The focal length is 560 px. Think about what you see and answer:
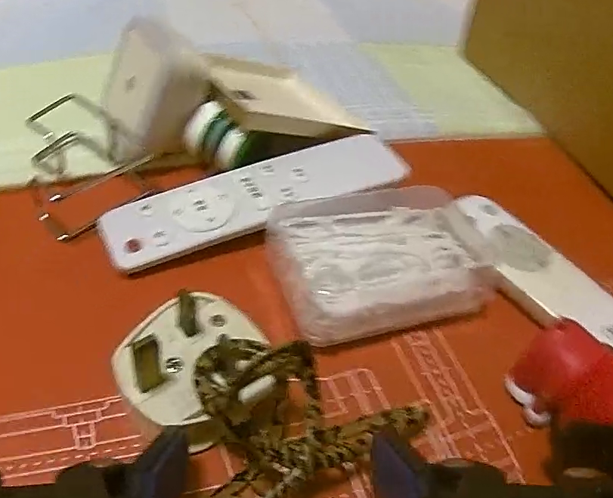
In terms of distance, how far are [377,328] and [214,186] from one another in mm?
100

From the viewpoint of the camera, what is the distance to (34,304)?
0.209 metres

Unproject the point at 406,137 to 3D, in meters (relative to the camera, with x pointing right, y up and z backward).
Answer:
(0.059, 0.067, -0.333)

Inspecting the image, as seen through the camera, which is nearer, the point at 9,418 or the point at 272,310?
the point at 9,418

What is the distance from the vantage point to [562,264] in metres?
0.249

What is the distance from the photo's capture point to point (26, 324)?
7.93 inches

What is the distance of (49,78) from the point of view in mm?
334

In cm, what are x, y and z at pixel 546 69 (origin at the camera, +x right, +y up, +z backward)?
(16.5, 12.7, -35.4)

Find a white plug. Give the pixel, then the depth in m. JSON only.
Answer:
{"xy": [165, 365], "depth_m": 0.168}

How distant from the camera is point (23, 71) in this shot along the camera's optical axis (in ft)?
1.111

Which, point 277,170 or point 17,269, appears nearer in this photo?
point 17,269

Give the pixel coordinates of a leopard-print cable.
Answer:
(290,425)

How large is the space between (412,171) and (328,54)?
0.142 metres

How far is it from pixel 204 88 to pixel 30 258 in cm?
11.4

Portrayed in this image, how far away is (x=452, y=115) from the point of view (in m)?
0.364

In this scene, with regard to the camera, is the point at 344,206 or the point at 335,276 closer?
the point at 335,276

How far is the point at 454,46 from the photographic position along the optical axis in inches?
17.98

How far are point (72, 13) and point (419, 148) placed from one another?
304 millimetres

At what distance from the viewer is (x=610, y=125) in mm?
311
